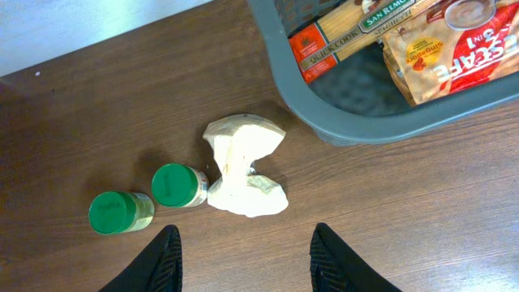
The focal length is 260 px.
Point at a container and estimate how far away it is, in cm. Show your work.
Location: (122, 212)
Edge pixels: (121, 192), (121, 232)
Span in the image = 232 - 192 = 40 px
Real span: about 6.0 cm
Depth = focal length * real span / span in the image = 260 * 6.0 / 40 = 39.0 cm
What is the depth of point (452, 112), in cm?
17.1
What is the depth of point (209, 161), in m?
0.483
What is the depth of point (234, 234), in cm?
44.9
